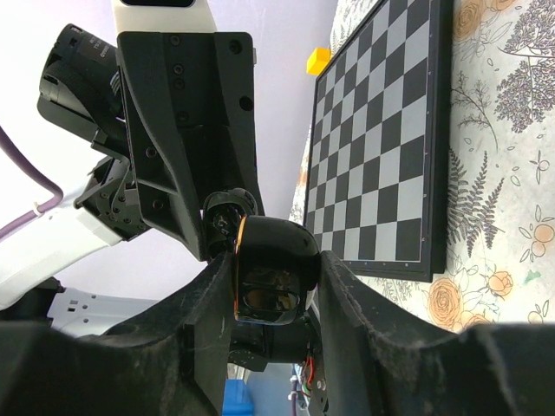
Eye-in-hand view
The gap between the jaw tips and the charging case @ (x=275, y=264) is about 0.017 metres.
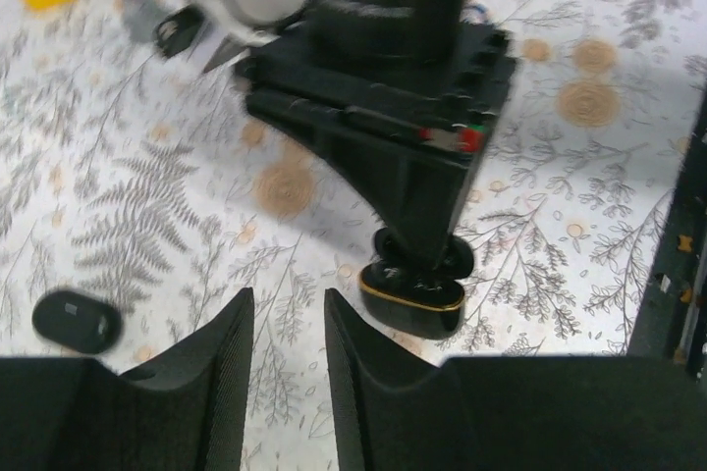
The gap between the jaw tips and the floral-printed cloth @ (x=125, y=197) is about 0.235 metres.
